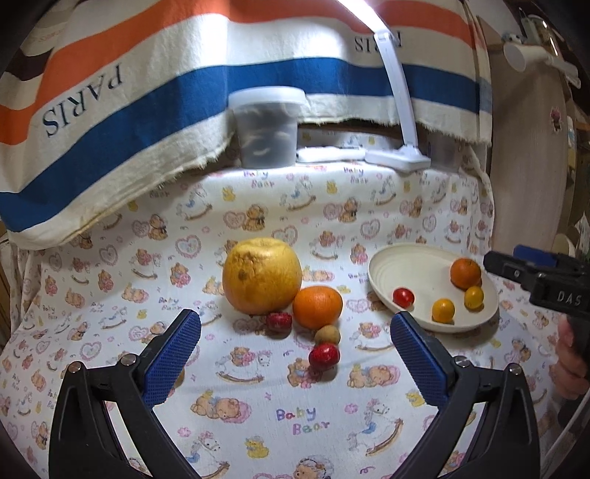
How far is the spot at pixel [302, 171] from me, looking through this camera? 0.278 meters
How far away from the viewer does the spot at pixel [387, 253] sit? 0.324 meters
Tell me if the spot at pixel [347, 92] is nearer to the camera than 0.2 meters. no
